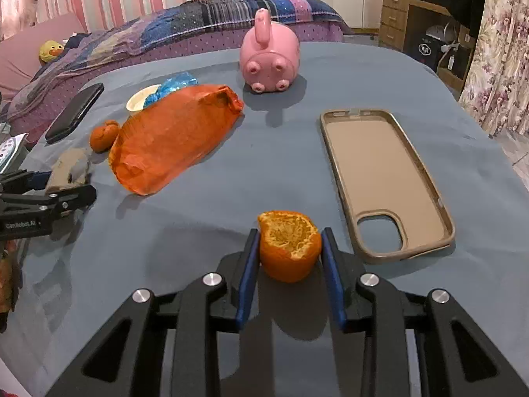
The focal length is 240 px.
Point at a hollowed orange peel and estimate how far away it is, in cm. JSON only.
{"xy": [290, 250], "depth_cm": 10.2}
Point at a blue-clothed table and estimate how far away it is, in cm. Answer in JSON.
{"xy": [289, 158], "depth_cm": 19.5}
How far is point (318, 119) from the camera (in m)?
0.233
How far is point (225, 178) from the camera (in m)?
0.181
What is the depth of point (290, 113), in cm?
24.3
